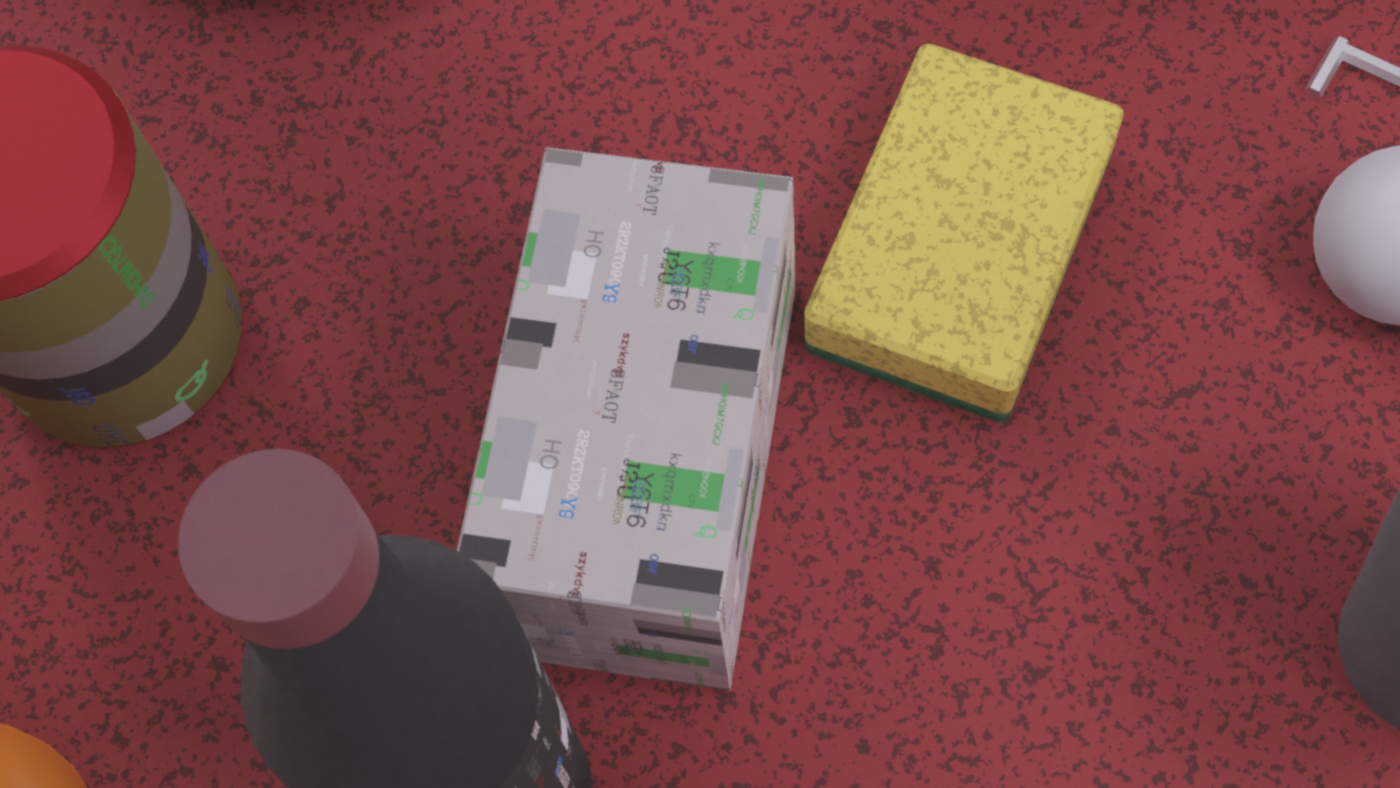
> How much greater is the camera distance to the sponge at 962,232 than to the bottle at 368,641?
21.6 centimetres
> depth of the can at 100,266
49.4 centimetres
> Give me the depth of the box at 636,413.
49.9 centimetres
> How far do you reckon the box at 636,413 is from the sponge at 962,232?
12.4 centimetres
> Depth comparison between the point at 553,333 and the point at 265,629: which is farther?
the point at 553,333
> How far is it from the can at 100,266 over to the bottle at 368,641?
18.9 centimetres
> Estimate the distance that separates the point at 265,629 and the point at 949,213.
29.7 centimetres
